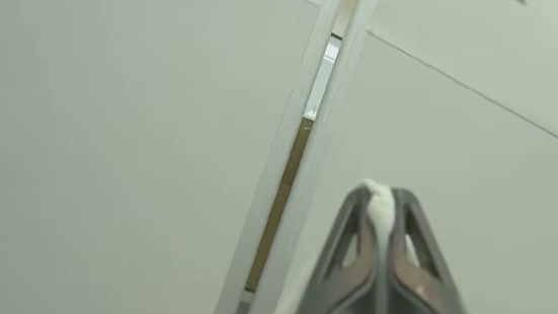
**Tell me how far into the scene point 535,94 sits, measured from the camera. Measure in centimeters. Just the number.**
93.6

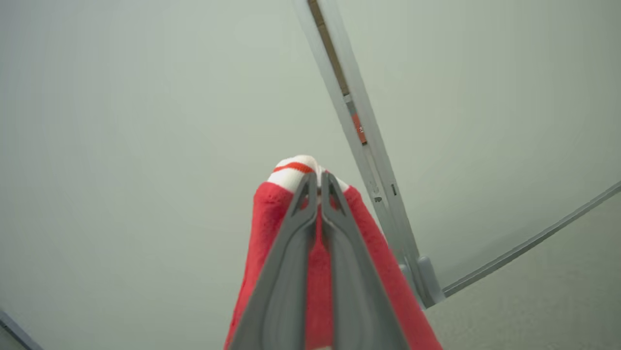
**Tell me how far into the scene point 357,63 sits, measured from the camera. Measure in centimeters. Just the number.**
52.4

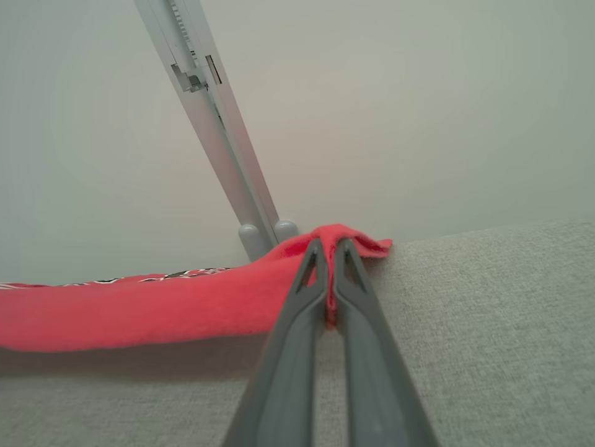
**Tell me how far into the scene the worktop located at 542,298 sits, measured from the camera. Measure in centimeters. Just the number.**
16.0

